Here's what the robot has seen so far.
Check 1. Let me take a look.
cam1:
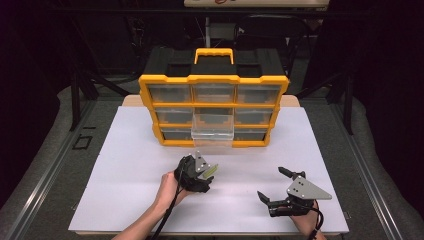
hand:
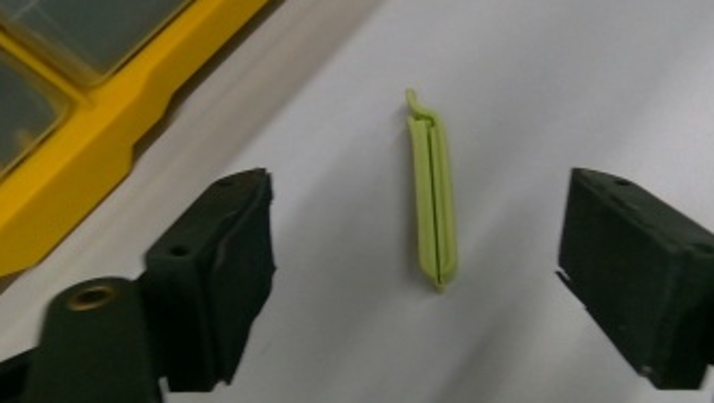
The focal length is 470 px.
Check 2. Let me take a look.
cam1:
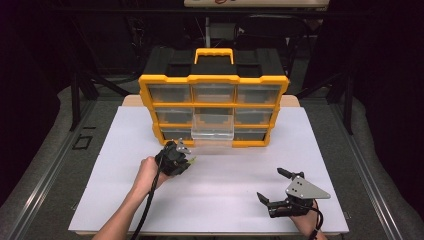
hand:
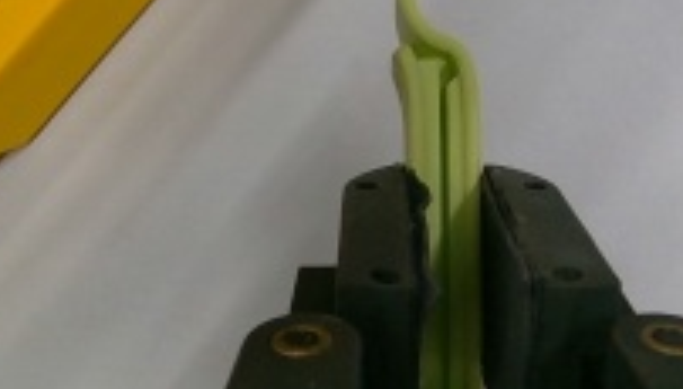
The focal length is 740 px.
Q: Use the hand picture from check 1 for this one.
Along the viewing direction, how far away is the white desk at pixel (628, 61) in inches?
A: 6.0 in
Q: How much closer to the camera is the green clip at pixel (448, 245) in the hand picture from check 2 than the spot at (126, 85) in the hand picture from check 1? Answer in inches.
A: 3.0 in
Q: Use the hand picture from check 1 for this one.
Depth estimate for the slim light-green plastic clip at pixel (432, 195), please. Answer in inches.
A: 5.7 in
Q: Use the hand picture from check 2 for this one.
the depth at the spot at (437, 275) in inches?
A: 3.8 in
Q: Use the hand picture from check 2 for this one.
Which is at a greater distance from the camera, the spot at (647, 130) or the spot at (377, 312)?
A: the spot at (647, 130)
